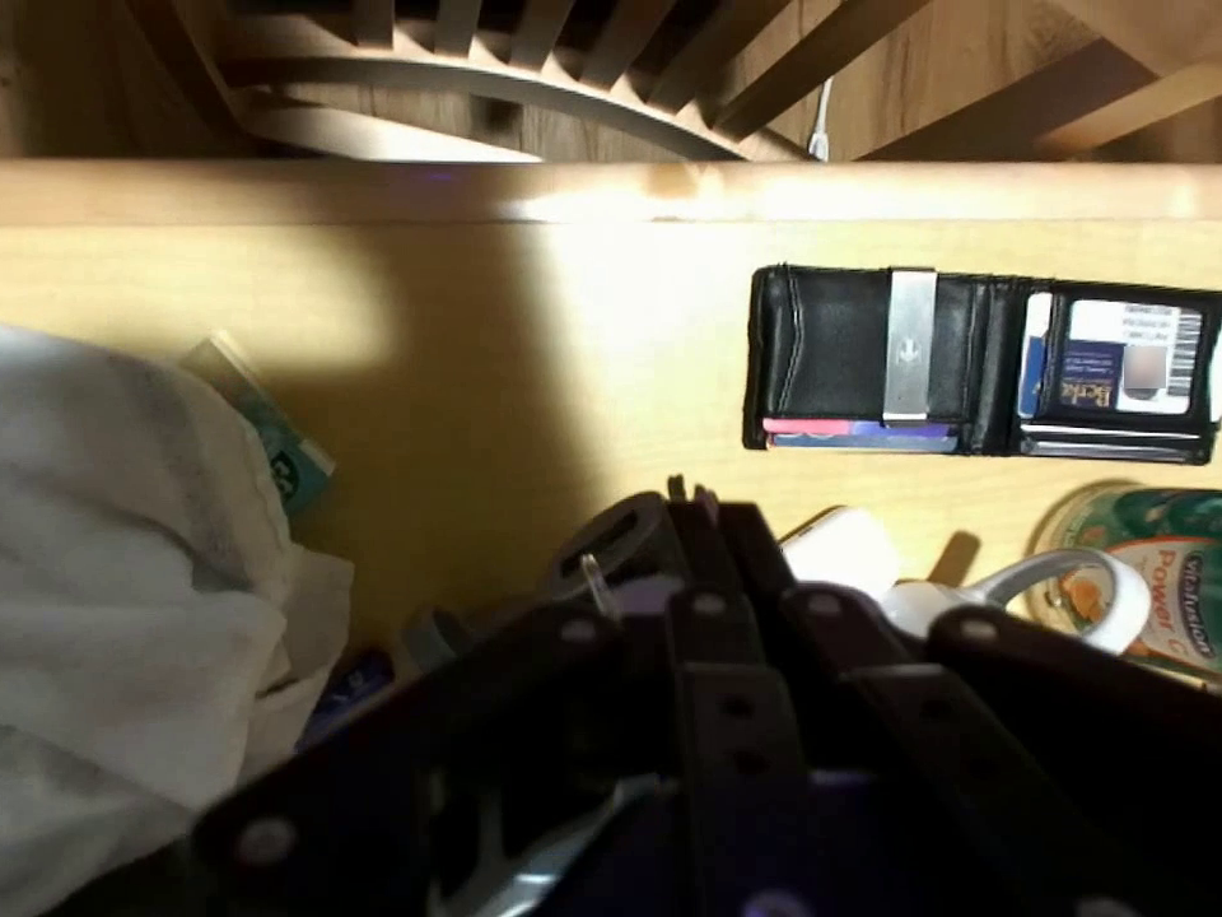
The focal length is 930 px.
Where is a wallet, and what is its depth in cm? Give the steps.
Position in the image: (908, 358)
Opposite edges: (992, 455), (998, 275)
Apparent size = √((998 − 992)² + (455 − 275)²) = 180 px
Physical size ≈ 8.1 cm
Depth = focal length × physical size ÷ apparent size = 930 × 8.1 ÷ 180 = 41.9 cm
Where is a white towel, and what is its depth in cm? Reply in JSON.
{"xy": [8, 549], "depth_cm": 27.5}
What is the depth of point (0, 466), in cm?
27.9
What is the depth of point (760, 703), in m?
0.098
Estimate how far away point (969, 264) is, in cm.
42.2
